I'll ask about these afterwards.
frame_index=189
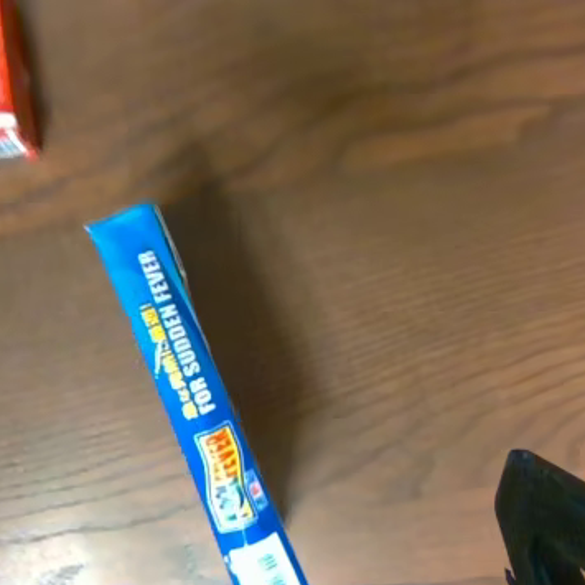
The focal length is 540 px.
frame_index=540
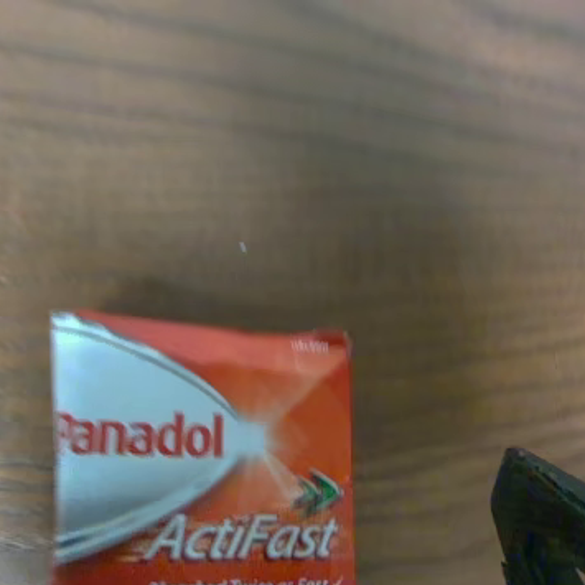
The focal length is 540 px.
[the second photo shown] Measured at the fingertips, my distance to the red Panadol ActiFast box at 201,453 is 1.9 centimetres.
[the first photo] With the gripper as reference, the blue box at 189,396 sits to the left.
